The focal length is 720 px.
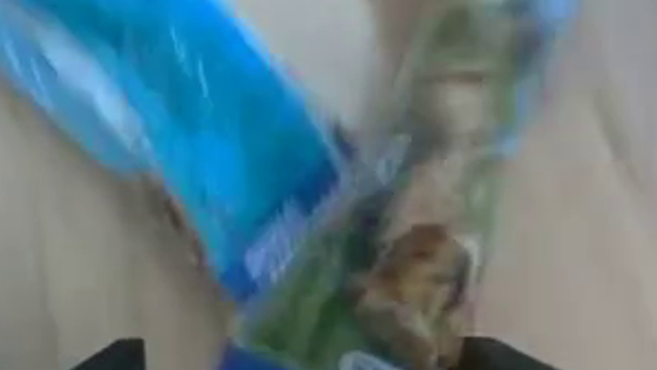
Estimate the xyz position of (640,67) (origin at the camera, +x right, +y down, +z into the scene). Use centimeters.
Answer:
(6.1, -2.3, 15.4)

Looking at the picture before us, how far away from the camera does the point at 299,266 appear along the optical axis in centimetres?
11.0

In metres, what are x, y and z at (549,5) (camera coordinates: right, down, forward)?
(0.034, -0.028, 0.121)

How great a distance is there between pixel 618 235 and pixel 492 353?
2.28 inches

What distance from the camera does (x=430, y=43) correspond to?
118 millimetres

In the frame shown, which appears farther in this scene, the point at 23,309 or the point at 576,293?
the point at 576,293

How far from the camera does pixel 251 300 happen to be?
0.369 ft

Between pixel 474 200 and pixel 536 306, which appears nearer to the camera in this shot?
pixel 474 200

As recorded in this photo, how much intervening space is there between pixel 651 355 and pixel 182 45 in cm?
10.6

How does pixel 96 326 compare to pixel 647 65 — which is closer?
pixel 96 326

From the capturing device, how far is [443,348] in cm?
10.8

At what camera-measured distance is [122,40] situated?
111 mm

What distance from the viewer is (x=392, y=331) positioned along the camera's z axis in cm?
10.7

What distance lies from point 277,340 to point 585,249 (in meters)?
0.069

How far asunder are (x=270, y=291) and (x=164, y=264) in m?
0.028

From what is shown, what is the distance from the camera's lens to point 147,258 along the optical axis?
5.06 inches

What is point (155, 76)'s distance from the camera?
0.111 m

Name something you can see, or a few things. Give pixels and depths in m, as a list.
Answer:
- blue-and-green bar (399, 273): 0.108 m
- plain blue bar (80, 29): 0.111 m
